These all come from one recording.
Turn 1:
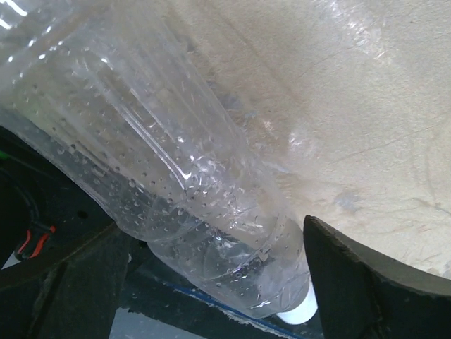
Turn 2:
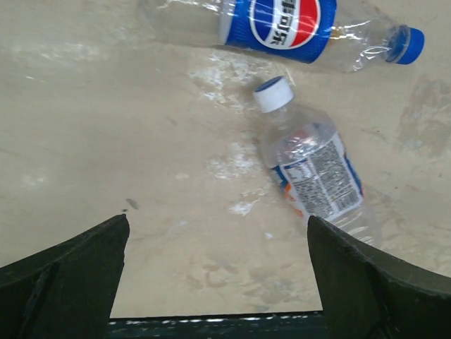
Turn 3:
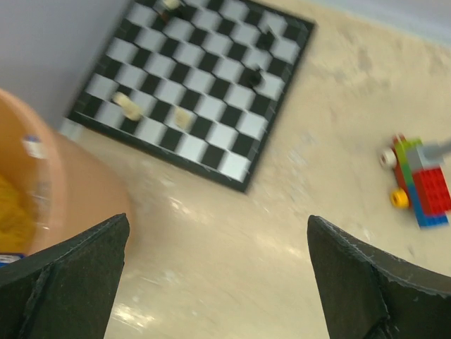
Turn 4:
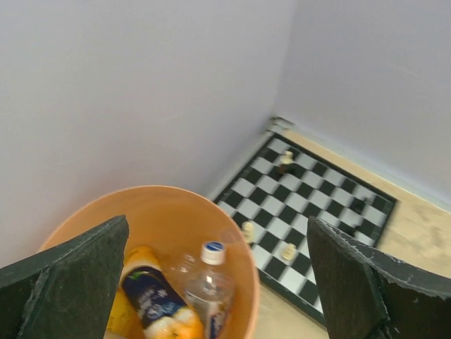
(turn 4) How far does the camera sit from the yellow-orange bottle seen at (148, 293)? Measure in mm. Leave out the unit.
379
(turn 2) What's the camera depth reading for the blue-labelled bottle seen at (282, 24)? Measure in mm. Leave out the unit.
217
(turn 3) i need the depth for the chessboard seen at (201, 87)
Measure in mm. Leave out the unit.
488
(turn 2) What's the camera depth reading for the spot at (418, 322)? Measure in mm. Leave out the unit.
60
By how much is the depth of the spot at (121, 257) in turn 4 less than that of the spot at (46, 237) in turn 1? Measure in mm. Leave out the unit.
51
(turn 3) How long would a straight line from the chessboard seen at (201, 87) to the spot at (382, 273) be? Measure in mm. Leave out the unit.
447
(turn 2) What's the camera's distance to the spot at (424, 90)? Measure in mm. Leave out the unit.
313
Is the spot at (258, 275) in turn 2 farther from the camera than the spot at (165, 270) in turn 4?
No
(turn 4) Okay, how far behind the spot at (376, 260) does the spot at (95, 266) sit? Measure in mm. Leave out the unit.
22
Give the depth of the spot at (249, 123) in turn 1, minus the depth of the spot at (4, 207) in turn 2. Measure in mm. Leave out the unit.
-129
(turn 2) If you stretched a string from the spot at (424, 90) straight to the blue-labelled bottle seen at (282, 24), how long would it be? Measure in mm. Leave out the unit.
196
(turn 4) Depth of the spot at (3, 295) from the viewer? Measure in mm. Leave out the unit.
66
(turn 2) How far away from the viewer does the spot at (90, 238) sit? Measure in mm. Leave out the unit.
110
